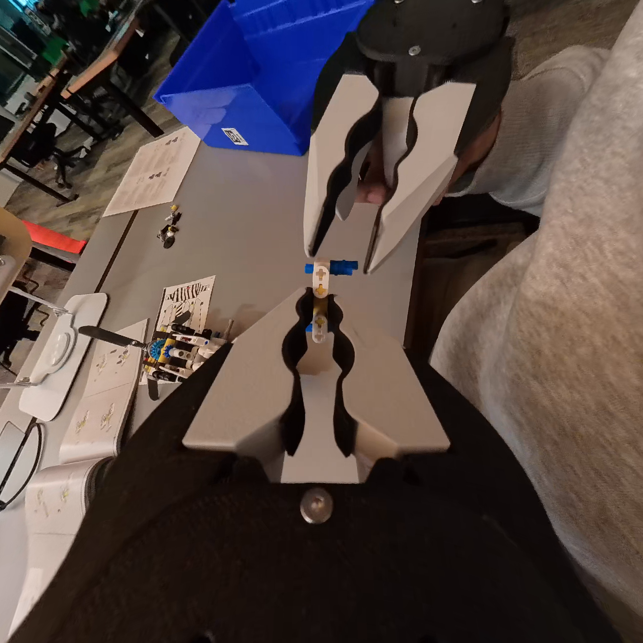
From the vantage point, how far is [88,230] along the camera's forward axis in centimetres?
275.9

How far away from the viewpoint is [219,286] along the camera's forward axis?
0.360 m

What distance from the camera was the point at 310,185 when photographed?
139 millimetres

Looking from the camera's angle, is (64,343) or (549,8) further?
(549,8)

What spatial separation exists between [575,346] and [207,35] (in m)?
0.671

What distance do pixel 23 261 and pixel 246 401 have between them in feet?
1.716

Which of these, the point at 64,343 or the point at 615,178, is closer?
the point at 615,178

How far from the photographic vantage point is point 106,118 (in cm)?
389.5

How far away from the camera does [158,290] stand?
425 mm

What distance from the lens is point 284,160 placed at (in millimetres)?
394

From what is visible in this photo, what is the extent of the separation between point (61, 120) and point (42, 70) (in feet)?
7.093

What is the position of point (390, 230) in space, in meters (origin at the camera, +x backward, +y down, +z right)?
(-0.125, -0.042, 0.032)

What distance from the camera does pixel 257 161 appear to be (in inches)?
16.72

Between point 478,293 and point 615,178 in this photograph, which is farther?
point 478,293

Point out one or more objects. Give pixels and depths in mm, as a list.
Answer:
- partly built model (177, 351): 254 mm
- grey table (243, 208): 398 mm
- white lego beam (320, 278): 131 mm
- blue bin (250, 87): 289 mm
- paper sheet (153, 174): 603 mm
- open instruction booklet (97, 400): 385 mm

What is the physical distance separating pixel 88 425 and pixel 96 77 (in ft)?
8.092

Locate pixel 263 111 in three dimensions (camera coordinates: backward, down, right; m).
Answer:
(-0.321, -0.250, -0.069)

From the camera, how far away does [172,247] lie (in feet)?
1.482
